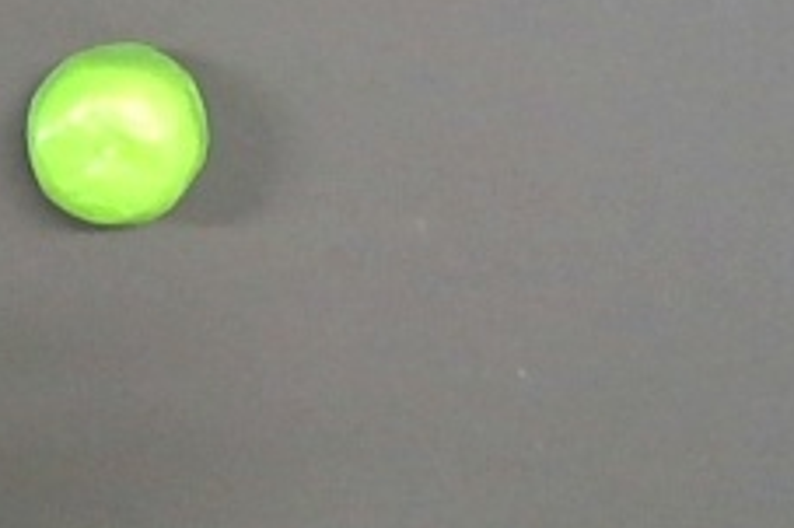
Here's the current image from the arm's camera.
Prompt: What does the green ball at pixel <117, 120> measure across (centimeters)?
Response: 7.3 cm

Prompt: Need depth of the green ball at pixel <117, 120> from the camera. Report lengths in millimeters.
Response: 546 mm

